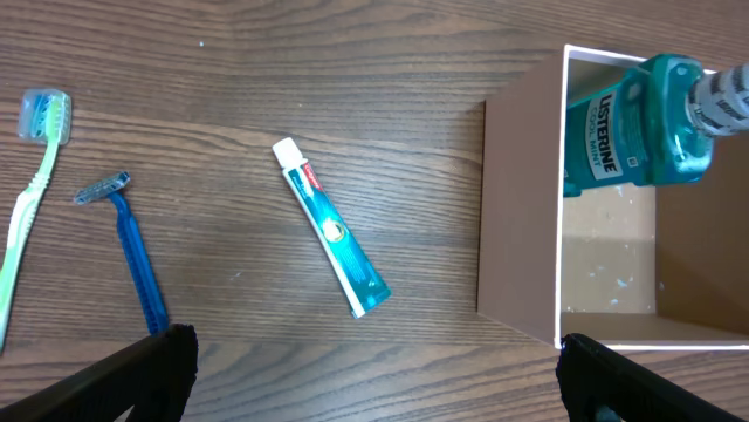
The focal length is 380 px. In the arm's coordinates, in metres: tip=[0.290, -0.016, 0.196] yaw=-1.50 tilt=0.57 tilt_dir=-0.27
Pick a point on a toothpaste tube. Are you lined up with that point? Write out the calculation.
Toothpaste tube: pixel (365, 287)
Going straight down, the gripper lands at: (319, 275)
Error right in the image ≈ 0.035 m
Error up in the image ≈ -0.009 m
Image right, in the arm's axes = (cos(yaw), sin(yaw)) = (cos(-1.50), sin(-1.50)) = (0.071, -0.997)
Image up, in the arm's axes = (-sin(yaw), cos(yaw)) = (0.997, 0.071)
Move = error right * image right + error up * image up = 0.035 * (0.071, -0.997) + (-0.009) * (0.997, 0.071) = (-0.006, -0.036) m
Target = tip + move = (0.290, -0.016) + (-0.006, -0.036) = (0.284, -0.052) m
Distance to move = sqrt((-0.006)^2 + (-0.036)^2) = 0.036 m
Lined up (within 0.02 m)? 0.036 >= 0.02, so no
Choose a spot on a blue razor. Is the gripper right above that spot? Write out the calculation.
Blue razor: pixel (108, 188)
Going straight down, the gripper lands at: (319, 275)
Error right in the image ≈ -0.142 m
Error up in the image ≈ 0.060 m
Image right, in the arm's axes = (cos(yaw), sin(yaw)) = (cos(-1.50), sin(-1.50)) = (0.071, -0.997)
Image up, in the arm's axes = (-sin(yaw), cos(yaw)) = (0.997, 0.071)
Move = error right * image right + error up * image up = -0.142 * (0.071, -0.997) + 0.060 * (0.997, 0.071) = (0.050, 0.146) m
Target = tip + move = (0.290, -0.016) + (0.050, 0.146) = (0.340, 0.130) m
Distance to move = sqrt(0.050^2 + 0.146^2) = 0.154 m
Lined up (within 0.02 m)? 0.154 >= 0.02, so no
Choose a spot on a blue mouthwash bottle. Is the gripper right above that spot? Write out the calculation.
Blue mouthwash bottle: pixel (646, 124)
Going straight down, the gripper lands at: (319, 275)
Error right in the image ≈ 0.178 m
Error up in the image ≈ 0.096 m
Image right, in the arm's axes = (cos(yaw), sin(yaw)) = (cos(-1.50), sin(-1.50)) = (0.071, -0.997)
Image up, in the arm's axes = (-sin(yaw), cos(yaw)) = (0.997, 0.071)
Move = error right * image right + error up * image up = 0.178 * (0.071, -0.997) + 0.096 * (0.997, 0.071) = (0.108, -0.171) m
Target = tip + move = (0.290, -0.016) + (0.108, -0.171) = (0.398, -0.187) m
Distance to move = sqrt(0.108^2 + (-0.171)^2) = 0.202 m
Lined up (within 0.02 m)? 0.202 >= 0.02, so no
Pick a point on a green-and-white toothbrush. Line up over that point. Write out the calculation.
Green-and-white toothbrush: pixel (45, 104)
Going straight down, the gripper lands at: (319, 275)
Error right in the image ≈ -0.184 m
Error up in the image ≈ 0.114 m
Image right, in the arm's axes = (cos(yaw), sin(yaw)) = (cos(-1.50), sin(-1.50)) = (0.071, -0.997)
Image up, in the arm's axes = (-sin(yaw), cos(yaw)) = (0.997, 0.071)
Move = error right * image right + error up * image up = -0.184 * (0.071, -0.997) + 0.114 * (0.997, 0.071) = (0.101, 0.192) m
Target = tip + move = (0.290, -0.016) + (0.101, 0.192) = (0.391, 0.176) m
Distance to move = sqrt(0.101^2 + 0.192^2) = 0.217 m
Lined up before the move (within 0.02 m)? 0.217 >= 0.02, so no
